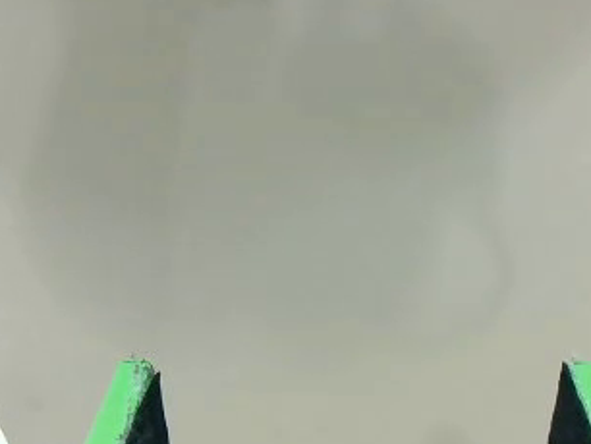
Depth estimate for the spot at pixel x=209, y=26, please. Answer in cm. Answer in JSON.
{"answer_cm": 37.8}
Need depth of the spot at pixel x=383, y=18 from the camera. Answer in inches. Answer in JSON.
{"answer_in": 14.8}
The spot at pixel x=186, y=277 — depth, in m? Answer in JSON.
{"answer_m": 0.339}
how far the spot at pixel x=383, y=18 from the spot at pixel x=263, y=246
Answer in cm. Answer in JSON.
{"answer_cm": 14.4}
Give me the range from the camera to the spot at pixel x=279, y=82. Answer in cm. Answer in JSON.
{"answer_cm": 36.7}
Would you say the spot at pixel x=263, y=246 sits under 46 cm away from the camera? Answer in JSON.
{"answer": true}
